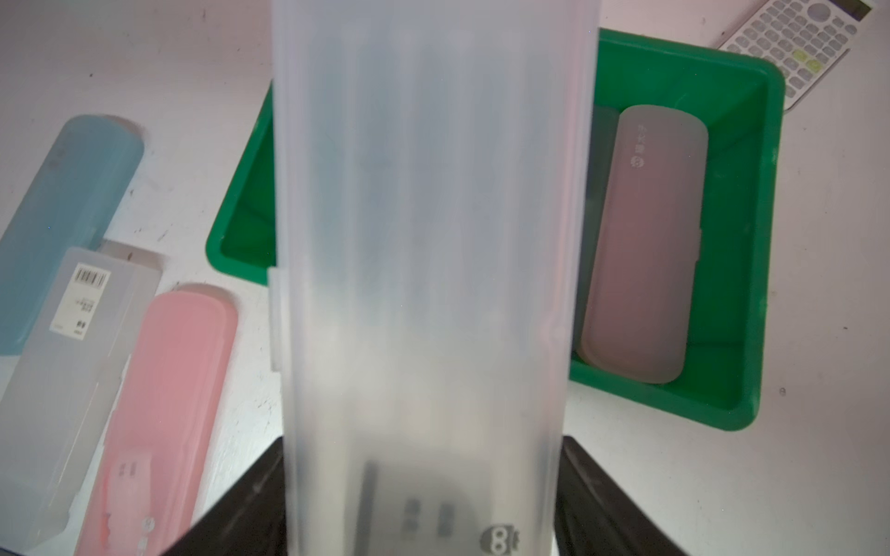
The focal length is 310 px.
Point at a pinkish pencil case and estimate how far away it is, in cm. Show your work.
Position in the image: (140, 508)
Edges: (110, 417), (208, 442)
Apparent size = √((208 − 110)² + (442 − 417)²) = 101 px
True size ≈ 8.1 cm
Depth = focal length × true size ÷ apparent size = 310 × 8.1 ÷ 101 = 24.9 cm
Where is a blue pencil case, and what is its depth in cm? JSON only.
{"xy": [88, 195], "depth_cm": 28.9}
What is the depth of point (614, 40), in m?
0.24
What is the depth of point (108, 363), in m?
0.27
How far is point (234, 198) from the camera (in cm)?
23.4
